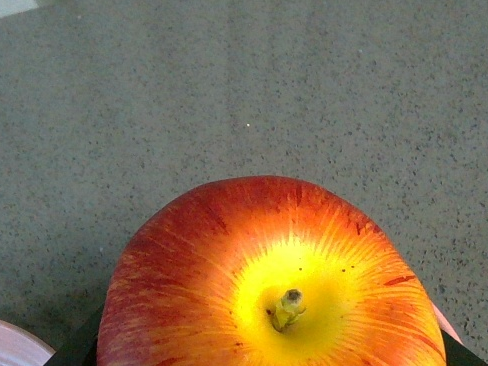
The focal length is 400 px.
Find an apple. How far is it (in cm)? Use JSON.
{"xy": [268, 328], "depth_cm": 6.9}
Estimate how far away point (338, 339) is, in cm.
6.7
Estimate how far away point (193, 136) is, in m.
0.298
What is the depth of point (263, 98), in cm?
31.9
